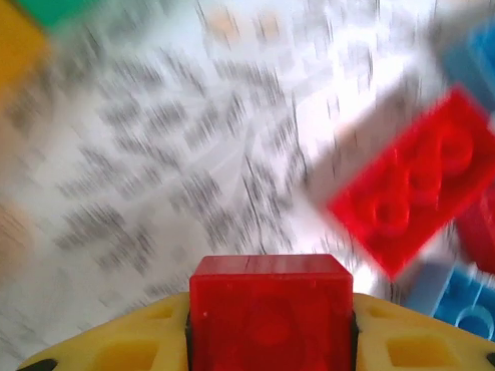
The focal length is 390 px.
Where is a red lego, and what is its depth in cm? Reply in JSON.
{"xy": [272, 357], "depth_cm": 7.3}
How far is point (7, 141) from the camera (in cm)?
14.5
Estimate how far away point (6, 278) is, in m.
0.14
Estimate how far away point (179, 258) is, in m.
0.14
